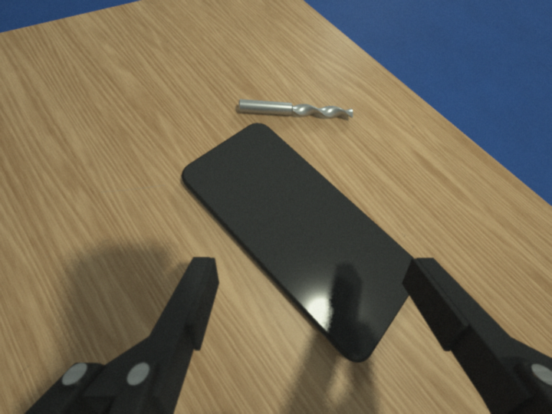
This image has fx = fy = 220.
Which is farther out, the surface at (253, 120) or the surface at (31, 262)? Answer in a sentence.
The surface at (253, 120) is deeper.
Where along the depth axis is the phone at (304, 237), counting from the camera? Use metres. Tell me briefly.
Estimated at 0.14 meters.
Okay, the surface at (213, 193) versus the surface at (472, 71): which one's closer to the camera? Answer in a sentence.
The surface at (213, 193) is nearer.
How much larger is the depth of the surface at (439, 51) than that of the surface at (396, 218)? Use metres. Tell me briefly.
Looks like 0.09 meters.
